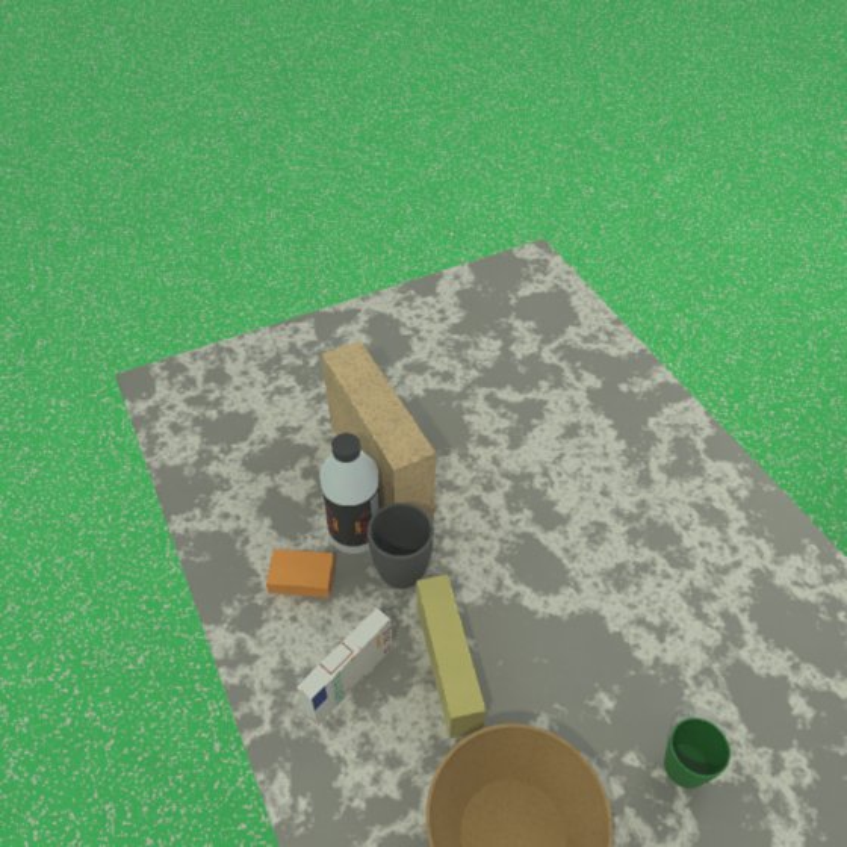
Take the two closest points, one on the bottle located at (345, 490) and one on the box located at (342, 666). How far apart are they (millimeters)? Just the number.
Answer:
108
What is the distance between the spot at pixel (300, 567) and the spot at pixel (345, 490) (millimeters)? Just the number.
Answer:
118
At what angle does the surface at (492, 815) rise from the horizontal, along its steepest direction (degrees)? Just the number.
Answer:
0
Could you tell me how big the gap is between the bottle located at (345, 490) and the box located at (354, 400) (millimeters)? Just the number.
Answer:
7
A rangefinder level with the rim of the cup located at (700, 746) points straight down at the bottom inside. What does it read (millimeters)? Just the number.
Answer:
51
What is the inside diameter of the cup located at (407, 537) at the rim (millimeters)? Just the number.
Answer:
65
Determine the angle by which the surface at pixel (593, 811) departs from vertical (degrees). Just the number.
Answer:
25
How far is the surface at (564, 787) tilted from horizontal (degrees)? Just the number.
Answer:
59
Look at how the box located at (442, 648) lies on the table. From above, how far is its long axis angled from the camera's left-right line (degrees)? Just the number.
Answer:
77
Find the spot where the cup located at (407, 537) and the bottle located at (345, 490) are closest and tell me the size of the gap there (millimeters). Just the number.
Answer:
10
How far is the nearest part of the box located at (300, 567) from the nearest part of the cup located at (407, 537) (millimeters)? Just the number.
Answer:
46
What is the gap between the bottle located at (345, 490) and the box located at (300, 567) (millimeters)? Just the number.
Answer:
17
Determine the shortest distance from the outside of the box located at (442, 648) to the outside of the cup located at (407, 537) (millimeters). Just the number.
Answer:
14
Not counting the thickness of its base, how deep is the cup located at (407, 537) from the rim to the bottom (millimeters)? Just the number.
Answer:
78
